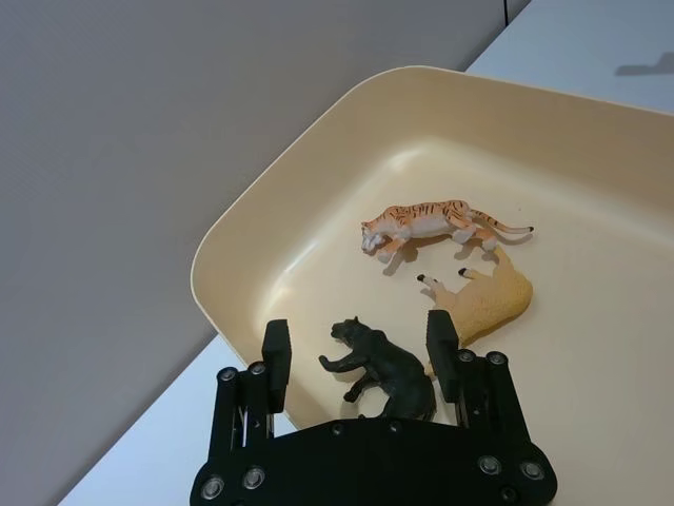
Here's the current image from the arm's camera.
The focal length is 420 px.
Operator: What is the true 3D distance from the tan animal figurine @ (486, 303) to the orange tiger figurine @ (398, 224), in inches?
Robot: About 3 inches.
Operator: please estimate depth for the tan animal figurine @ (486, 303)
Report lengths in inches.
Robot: About 10 inches.
